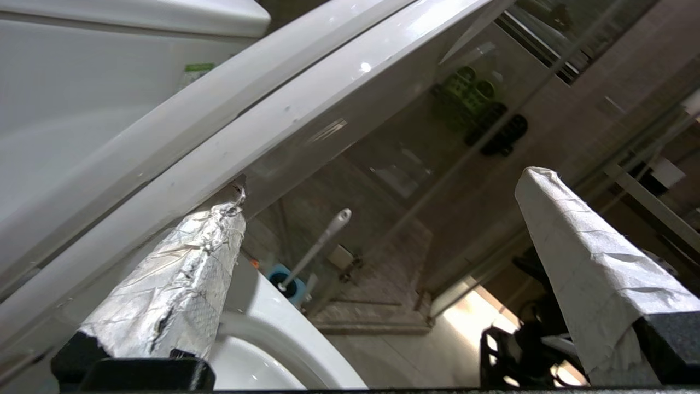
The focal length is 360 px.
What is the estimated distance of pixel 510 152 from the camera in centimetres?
161.3

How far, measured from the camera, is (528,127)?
1553 millimetres

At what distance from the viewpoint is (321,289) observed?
3.082 feet

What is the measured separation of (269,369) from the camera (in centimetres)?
55.3

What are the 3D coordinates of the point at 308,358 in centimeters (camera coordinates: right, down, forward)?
(-6.3, 23.4, 53.1)

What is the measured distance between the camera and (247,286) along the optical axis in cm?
54.3

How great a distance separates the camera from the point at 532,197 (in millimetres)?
116

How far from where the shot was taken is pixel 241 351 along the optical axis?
1.798 feet

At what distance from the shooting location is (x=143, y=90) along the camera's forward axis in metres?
0.307

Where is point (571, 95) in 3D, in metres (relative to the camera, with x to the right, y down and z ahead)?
(0.904, -0.435, 1.448)

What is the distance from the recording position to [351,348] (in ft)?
3.622
